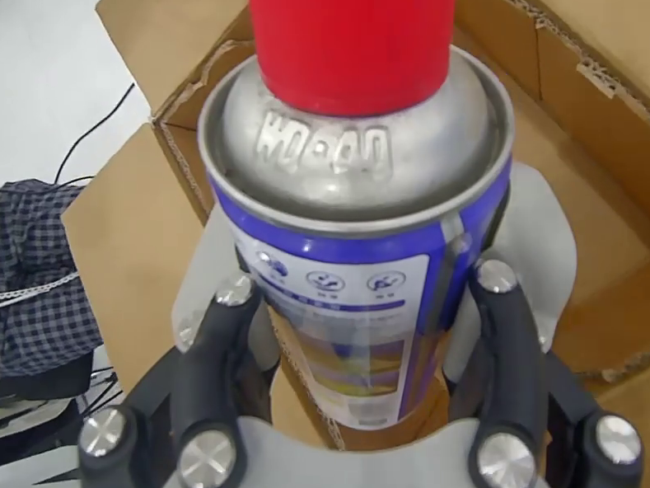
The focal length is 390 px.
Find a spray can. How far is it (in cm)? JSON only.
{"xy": [356, 151], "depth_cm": 6.2}
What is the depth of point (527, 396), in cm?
6.5
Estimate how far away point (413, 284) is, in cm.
7.5
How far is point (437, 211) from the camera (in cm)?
6.3
